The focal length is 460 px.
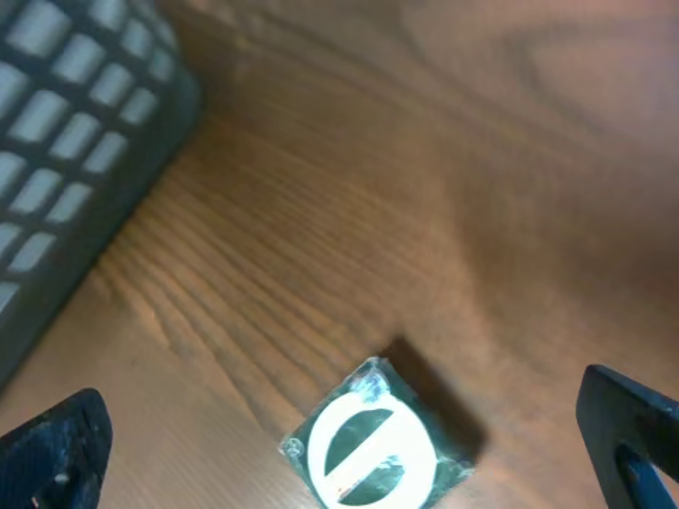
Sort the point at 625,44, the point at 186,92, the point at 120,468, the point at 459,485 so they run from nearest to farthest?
the point at 459,485 → the point at 625,44 → the point at 120,468 → the point at 186,92

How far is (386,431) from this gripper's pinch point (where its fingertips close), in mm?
117

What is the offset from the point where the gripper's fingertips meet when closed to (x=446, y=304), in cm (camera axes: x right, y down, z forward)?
(5.5, -0.9, 13.7)

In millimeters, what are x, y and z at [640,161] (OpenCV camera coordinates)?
(143, -44, 219)

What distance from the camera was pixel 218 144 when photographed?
1.007 ft

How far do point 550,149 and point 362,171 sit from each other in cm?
10.0

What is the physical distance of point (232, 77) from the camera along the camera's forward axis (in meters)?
0.32

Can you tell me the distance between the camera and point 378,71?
0.28 metres

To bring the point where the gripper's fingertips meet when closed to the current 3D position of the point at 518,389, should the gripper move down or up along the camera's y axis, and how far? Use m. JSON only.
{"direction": "down", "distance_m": 0.027}

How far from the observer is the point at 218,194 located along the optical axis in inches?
11.66

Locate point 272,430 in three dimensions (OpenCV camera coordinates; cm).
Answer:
(-3.6, 9.4, 24.4)

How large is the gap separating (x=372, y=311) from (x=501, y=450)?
0.09 metres

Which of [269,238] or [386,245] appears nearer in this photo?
[386,245]

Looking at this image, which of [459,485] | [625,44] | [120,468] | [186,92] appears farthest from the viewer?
[186,92]

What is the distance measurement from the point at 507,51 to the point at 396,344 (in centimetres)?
17.3

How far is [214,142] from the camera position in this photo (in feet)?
1.01

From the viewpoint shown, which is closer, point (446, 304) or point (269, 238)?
point (446, 304)

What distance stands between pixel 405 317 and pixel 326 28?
19.8 cm

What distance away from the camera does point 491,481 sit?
8.07 inches

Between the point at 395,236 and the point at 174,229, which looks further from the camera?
the point at 174,229

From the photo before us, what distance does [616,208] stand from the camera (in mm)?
217

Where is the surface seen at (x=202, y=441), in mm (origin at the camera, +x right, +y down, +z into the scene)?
(-77, 105, 255)

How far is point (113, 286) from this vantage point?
305mm

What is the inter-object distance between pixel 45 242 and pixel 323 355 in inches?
7.00

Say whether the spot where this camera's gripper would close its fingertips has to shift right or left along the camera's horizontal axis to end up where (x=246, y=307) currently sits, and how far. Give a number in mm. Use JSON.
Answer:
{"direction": "left", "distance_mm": 52}

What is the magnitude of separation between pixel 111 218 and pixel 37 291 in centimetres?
6.4

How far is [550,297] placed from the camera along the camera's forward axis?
0.710ft
